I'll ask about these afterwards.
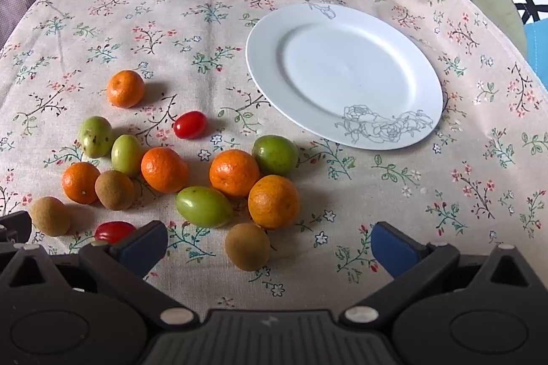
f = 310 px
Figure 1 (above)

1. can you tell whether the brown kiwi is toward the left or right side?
Left.
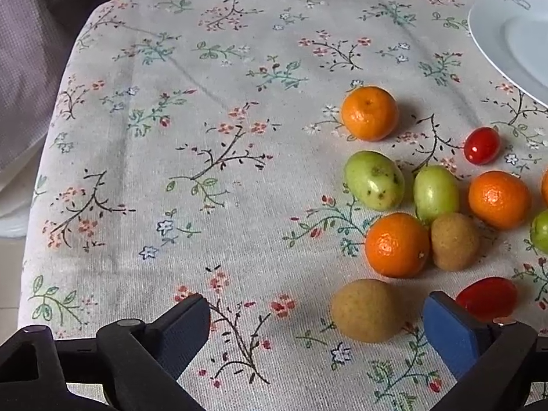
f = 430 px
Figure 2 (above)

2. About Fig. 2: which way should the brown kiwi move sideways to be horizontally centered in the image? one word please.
Left.
